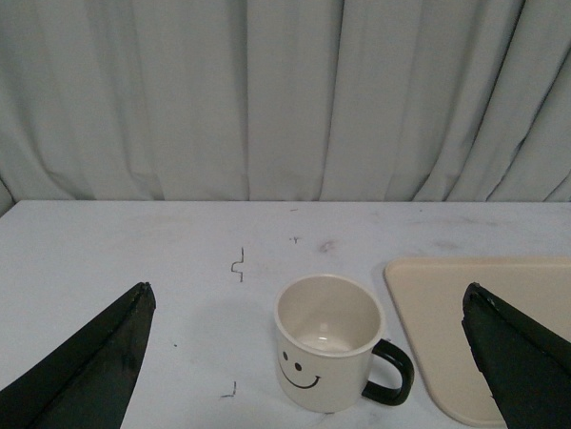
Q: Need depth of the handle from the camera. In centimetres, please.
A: 33.0
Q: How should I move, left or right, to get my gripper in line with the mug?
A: right
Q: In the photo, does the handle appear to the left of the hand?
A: Nope.
